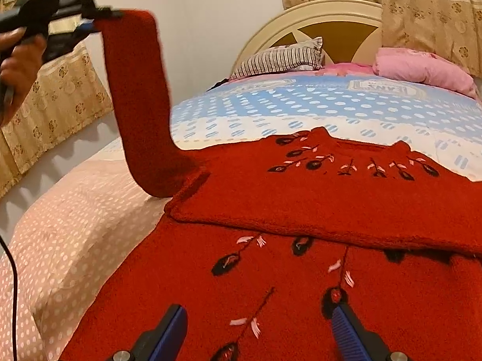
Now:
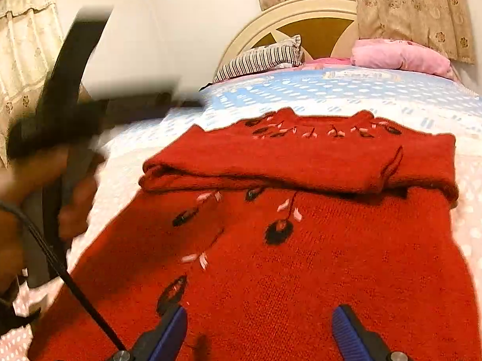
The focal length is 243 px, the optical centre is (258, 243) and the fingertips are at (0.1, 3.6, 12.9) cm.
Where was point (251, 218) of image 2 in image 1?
[301, 278]
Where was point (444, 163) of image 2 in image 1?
out of view
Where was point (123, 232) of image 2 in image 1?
[153, 271]
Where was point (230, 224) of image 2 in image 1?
[279, 282]
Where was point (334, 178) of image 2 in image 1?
[378, 232]
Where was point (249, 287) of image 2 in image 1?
[304, 359]
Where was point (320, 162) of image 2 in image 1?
[363, 207]
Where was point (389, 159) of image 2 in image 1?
[431, 211]
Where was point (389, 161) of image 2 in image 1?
[431, 214]
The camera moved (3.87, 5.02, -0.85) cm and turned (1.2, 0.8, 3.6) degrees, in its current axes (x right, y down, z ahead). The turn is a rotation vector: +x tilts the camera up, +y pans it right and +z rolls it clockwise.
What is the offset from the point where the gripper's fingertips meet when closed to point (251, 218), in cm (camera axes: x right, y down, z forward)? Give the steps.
In image 1: (301, 278)
Lens distortion: small
Corrected for the turn = (301, 278) rotated by (-1.2, -0.8, -3.6) degrees = (300, 280)
Shift in y = 280 - 218 = 62 px
Pixels from centre = 280 - 243 = 37 px
Depth = (focal length · move down - pixels from centre · move ahead) / shift = (243 · 5.02 - 37 · (-0.85)) / 62 = (1219.86 - (-31.45)) / 62 = 1251.31 / 62 = 20.2 cm
Right of the camera = (x - centre x) · depth / focal length = (251 - 258) · 20.2 / 243 = -0.6 cm
Down from the camera = (y - centre y) · depth / focal length = (218 - 243) · 20.2 / 243 = -2.1 cm
From the fingertips = (right, down, depth) - fingertips = (-0.6, -2.1, 20.2) - (0.1, 3.6, 12.9) = (-0.7, -5.7, 7.3) cm
Between the fingers? no
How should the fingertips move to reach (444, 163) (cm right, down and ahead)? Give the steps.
In image 1: out of view, so can't triangulate
Depth ≈ 17.3 cm
Right of the camera ≈ 17.9 cm
Down from the camera ≈ -7.7 cm
From the fingertips = (right, down, depth) - fingertips = (17.9, -7.7, 17.3) - (0.1, 3.6, 12.9) = (17.8, -11.3, 4.4) cm
Between the fingers? no
